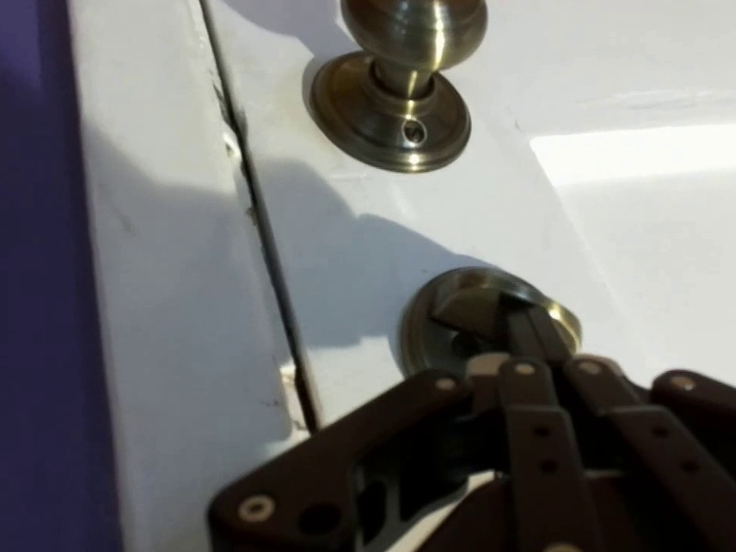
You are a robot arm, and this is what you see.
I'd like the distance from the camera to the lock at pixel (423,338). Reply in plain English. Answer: The distance from the camera to the lock at pixel (423,338) is 180 mm.
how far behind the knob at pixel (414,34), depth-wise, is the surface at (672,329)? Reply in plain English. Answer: Compared with the knob at pixel (414,34), the surface at (672,329) is farther from the lens by 65 mm.
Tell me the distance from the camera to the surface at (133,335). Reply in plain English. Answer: The surface at (133,335) is at a depth of 151 mm.
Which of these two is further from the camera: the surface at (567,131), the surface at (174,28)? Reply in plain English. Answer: Of the pair the surface at (567,131) and the surface at (174,28), the one farther out is the surface at (567,131).
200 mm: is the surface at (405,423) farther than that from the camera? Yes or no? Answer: No
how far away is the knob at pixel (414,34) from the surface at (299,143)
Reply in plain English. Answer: The straight-line distance between the surface at (299,143) and the knob at pixel (414,34) is 60 mm.
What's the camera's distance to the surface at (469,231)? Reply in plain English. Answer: Relative to the camera, the surface at (469,231) sits at a depth of 215 mm.
